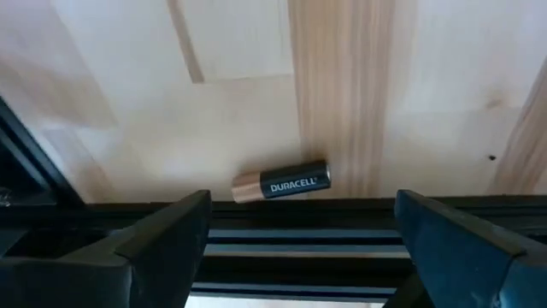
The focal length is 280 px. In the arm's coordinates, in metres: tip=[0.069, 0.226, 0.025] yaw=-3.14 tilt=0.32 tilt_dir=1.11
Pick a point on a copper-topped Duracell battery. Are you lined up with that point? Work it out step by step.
Copper-topped Duracell battery: at (304, 178)
Going straight down, the gripper lands at: (308, 161)
Gap right in the picture ≈ -0.001 m
Gap up in the picture ≈ -0.007 m
Picture right, in the arm's axes = (cos(yaw), sin(yaw)) = (cos(-3.14), sin(-3.14)) = (-1.000, -0.002)
Picture up, in the arm's axes = (-sin(yaw), cos(yaw)) = (0.002, -1.000)
Move = gap right × picture right + gap up × picture up = -0.001 × (-1.000, -0.002) + (-0.007) × (0.002, -1.000) = (0.001, 0.007) m
Target = tip + move = (0.069, 0.226) + (0.001, 0.007) = (0.070, 0.233) m
Distance to move = √(0.001² + 0.007²) = 0.007 m
Lined up (within 0.02 m)? 0.007 < 0.02, so yes
